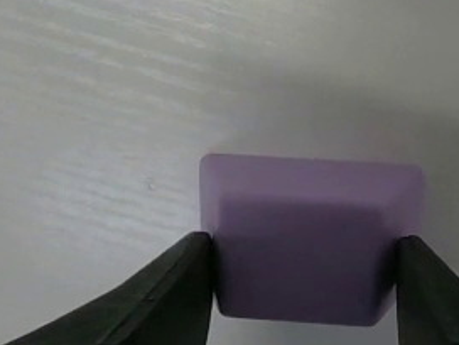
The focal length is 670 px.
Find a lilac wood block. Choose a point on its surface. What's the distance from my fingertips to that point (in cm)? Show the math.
Where the fingertips would meet: pixel (302, 251), depth ≈ 14.9 cm
Lilac wood block: pixel (311, 213), depth ≈ 13.7 cm
Forward = object depth − fingertip depth = 13.7 − 14.9 = -1.2 cm
Right of the fingertips ≈ 0.2 cm
Down from the fingertips ≈ -0.9 cm
Total distance = √(forward² + right² + down²) = √((-1.2)² + 0.2² + (-0.9)²) = 1.5 cm
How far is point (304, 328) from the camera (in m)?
0.170
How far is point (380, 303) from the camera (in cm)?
14.6
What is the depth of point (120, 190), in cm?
16.1
